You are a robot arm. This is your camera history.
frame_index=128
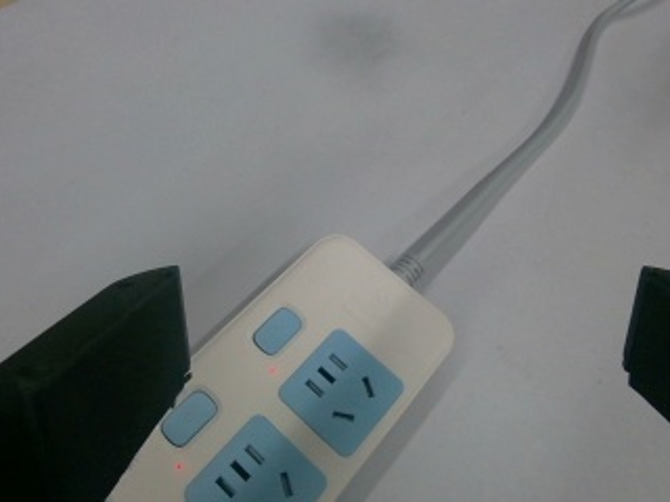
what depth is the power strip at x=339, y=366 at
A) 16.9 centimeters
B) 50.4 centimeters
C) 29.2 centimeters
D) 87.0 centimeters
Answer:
A
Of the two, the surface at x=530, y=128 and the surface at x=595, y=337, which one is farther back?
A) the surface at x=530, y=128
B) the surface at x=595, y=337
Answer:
A
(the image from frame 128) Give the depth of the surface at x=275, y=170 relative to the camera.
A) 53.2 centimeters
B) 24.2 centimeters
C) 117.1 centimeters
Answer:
B
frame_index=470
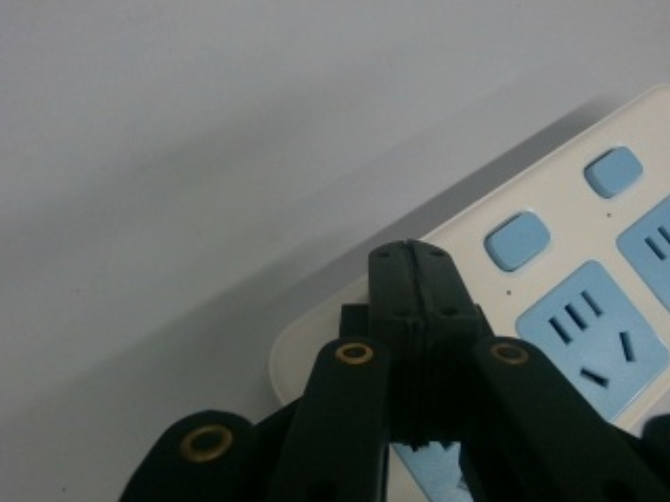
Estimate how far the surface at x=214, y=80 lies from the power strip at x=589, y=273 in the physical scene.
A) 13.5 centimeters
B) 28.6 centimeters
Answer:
A
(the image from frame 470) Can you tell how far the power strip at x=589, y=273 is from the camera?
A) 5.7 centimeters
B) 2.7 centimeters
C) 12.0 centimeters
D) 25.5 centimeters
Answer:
C
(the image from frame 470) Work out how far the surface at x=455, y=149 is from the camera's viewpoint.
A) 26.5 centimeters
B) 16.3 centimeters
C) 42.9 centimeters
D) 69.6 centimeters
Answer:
B
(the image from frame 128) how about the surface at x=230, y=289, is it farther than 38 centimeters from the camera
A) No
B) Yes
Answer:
A
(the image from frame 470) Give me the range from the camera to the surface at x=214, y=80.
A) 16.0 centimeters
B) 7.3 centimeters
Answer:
A
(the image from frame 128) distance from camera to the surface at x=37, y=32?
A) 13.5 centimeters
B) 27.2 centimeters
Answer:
B
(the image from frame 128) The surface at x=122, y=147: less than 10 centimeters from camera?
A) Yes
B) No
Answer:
B
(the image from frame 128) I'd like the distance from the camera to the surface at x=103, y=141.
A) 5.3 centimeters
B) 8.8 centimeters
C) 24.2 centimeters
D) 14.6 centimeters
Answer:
C
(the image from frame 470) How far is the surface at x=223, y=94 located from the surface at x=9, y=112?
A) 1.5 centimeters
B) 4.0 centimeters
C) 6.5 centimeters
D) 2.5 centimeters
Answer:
C
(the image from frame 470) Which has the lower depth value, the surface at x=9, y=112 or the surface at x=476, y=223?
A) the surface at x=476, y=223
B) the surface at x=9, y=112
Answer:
A
